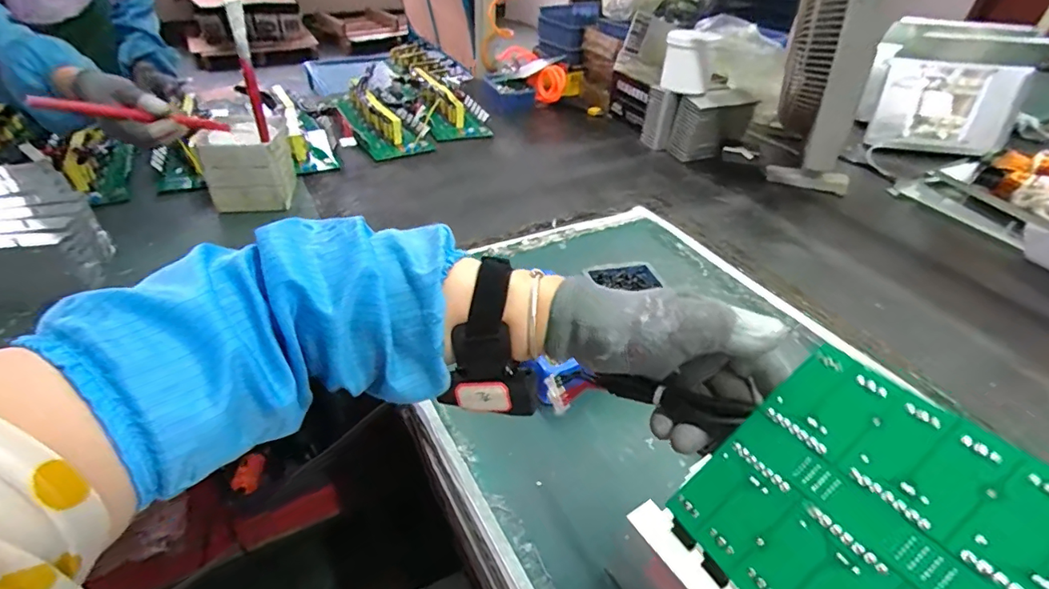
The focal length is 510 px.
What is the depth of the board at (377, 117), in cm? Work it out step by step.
Edge pixels: (353, 78), (423, 153)
Physical span ≈ 21.4 cm
Span in pixels = √((423 − 353)² + (153 − 78)²) = 103 px
Distance = focal length × physical span ÷ span in pixels = 510 × 21.4 ÷ 103 = 106.0 cm
